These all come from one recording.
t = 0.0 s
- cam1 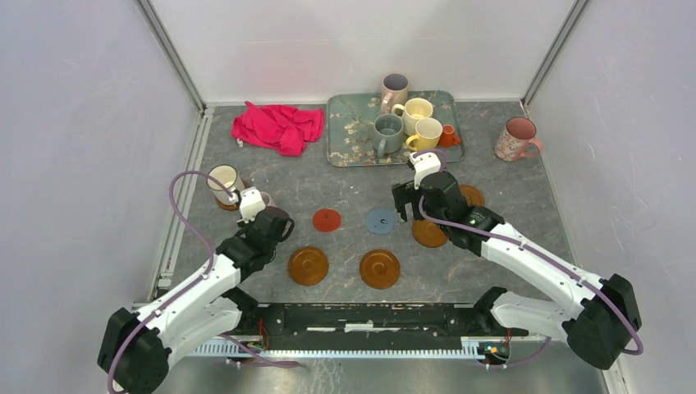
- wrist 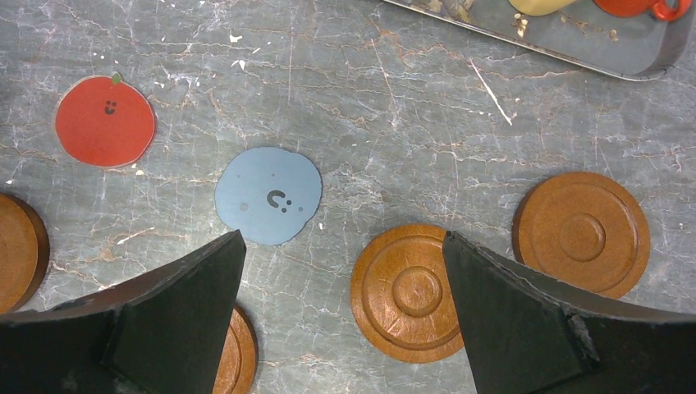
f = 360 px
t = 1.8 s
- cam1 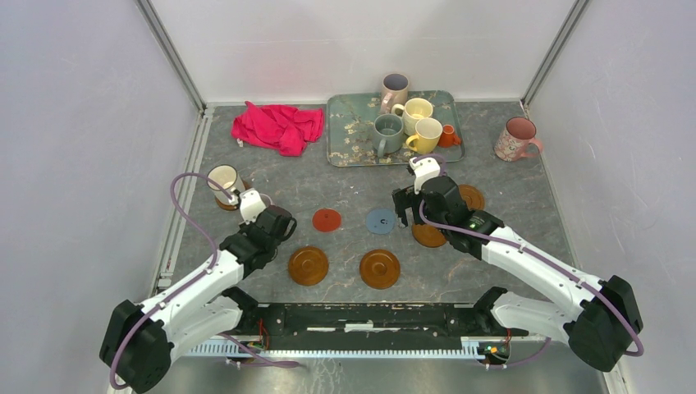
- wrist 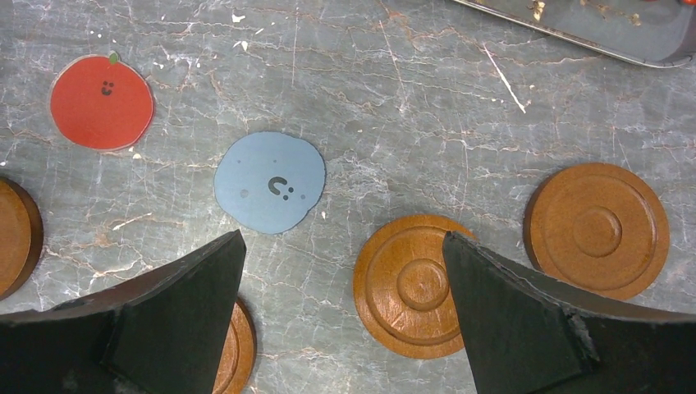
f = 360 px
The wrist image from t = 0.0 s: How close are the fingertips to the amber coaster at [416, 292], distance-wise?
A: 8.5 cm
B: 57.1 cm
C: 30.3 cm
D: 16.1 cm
D: 16.1 cm
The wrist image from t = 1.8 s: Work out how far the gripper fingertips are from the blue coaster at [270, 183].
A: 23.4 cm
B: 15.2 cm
B: 15.2 cm
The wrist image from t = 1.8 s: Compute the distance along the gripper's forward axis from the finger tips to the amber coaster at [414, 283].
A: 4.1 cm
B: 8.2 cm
A: 4.1 cm
